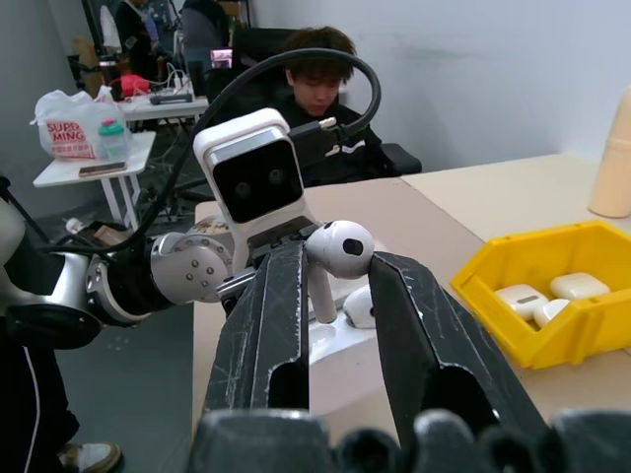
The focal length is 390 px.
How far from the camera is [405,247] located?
0.537 meters

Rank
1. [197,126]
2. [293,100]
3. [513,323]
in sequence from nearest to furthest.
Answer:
[197,126]
[513,323]
[293,100]

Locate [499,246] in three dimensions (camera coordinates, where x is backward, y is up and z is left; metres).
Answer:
(-0.390, -0.011, -0.191)

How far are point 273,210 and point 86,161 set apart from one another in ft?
5.019

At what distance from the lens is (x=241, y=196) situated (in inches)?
7.49

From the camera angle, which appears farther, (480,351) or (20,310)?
(20,310)

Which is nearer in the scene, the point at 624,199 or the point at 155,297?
the point at 155,297

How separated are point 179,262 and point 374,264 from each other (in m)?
0.219

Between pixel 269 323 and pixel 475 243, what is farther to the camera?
pixel 475 243

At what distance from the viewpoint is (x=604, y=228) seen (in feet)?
1.332

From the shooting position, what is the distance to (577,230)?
0.410 metres

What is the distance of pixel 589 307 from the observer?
303 millimetres

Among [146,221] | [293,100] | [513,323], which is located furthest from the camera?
[293,100]

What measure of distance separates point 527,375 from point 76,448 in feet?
3.546

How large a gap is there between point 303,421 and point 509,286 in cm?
42.3

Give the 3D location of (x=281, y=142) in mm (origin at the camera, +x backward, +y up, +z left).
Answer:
(-183, 44, 14)

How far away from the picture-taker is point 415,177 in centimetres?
77.7

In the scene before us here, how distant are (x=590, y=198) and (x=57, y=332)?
27.97 inches

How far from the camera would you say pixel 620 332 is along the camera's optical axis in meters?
0.333

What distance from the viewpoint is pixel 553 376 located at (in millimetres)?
325

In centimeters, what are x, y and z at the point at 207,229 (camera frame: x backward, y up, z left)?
(-29.3, 0.5, 7.8)

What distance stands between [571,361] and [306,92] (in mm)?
862

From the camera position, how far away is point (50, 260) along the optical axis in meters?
0.292
